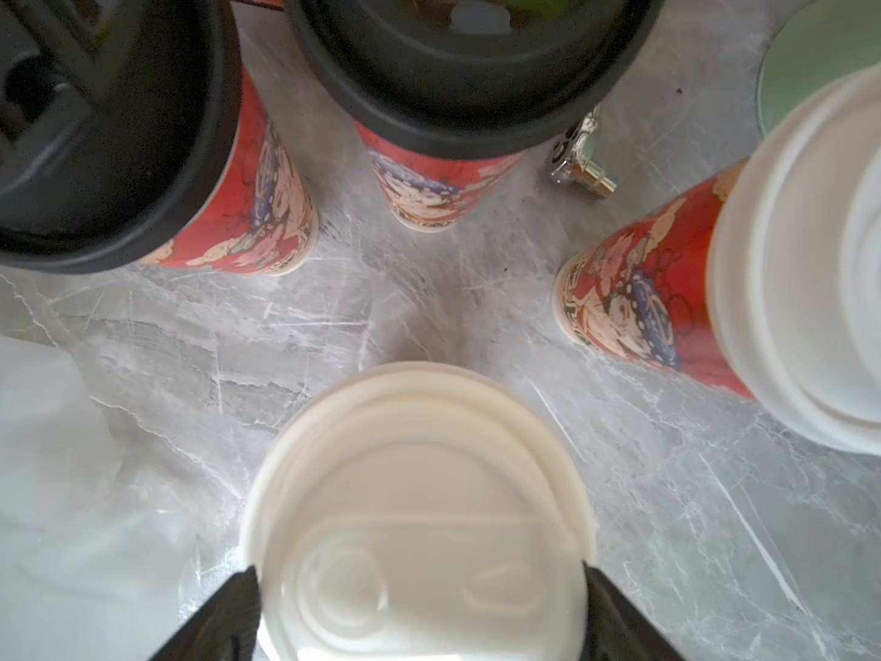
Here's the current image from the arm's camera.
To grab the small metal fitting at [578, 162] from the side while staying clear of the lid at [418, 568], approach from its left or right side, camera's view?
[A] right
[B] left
A
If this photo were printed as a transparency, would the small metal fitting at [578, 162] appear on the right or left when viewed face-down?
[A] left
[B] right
A
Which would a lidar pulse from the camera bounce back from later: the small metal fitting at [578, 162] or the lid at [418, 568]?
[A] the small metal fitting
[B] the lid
A
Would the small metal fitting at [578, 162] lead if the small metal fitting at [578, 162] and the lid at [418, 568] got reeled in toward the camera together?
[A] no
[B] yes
A
